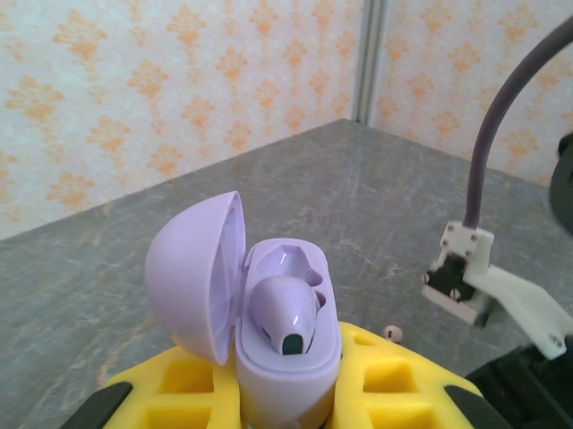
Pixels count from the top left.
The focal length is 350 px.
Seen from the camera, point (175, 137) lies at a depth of 22.1 inches.
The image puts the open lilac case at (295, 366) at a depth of 2.3 inches.
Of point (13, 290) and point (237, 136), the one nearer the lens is point (13, 290).
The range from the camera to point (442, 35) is 25.8 inches.
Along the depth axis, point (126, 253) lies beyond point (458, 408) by 14.8 inches.
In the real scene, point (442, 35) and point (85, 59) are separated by 23.9 inches, point to point.
